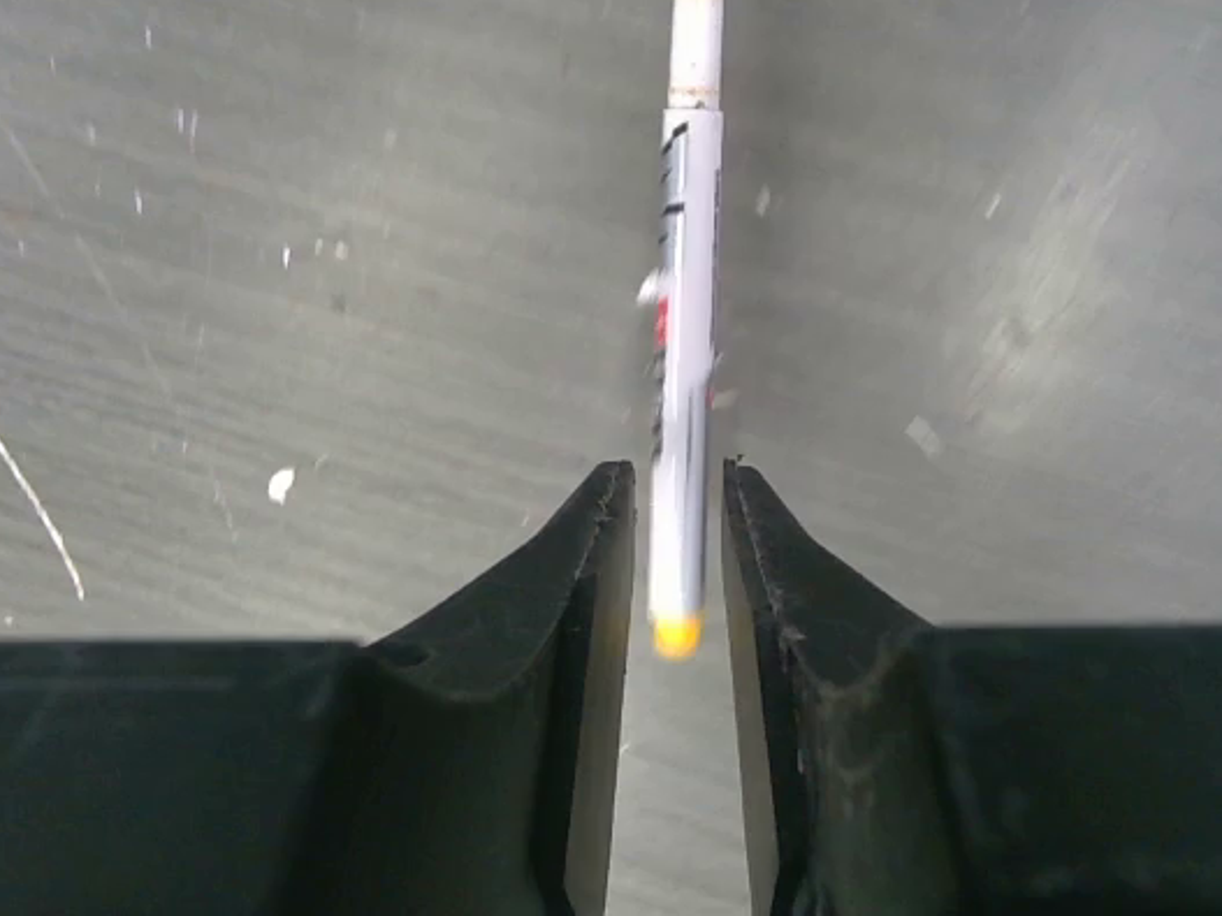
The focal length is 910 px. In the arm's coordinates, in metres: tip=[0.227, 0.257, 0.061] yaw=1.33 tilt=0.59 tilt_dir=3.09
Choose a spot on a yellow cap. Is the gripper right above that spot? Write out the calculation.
Yellow cap: at (678, 636)
Going straight down, the gripper lands at: (670, 477)
Gap right in the image ≈ 0.001 m
Gap up in the image ≈ -0.033 m
Image right, in the arm's axes = (cos(yaw), sin(yaw)) = (cos(1.33), sin(1.33)) = (0.238, 0.971)
Image up, in the arm's axes = (-sin(yaw), cos(yaw)) = (-0.971, 0.238)
Move = gap right × image right + gap up × image up = 0.001 × (0.238, 0.971) + (-0.033) × (-0.971, 0.238) = (0.032, -0.007) m
Target = tip + move = (0.227, 0.257) + (0.032, -0.007) = (0.259, 0.250) m
Length of the move = √(0.032² + (-0.007)²) = 0.033 m
Lined up (within 0.02 m)? 0.033 ≥ 0.02, so no
